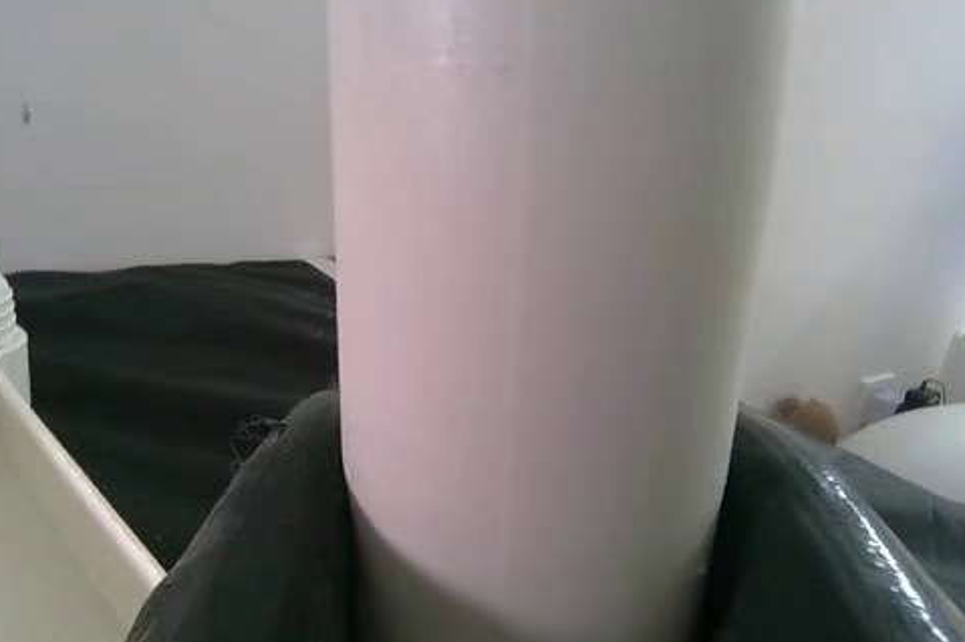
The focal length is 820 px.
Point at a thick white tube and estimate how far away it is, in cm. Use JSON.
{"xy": [557, 53], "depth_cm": 5.4}
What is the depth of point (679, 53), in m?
0.055
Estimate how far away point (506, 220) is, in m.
0.057
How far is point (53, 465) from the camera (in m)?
0.253
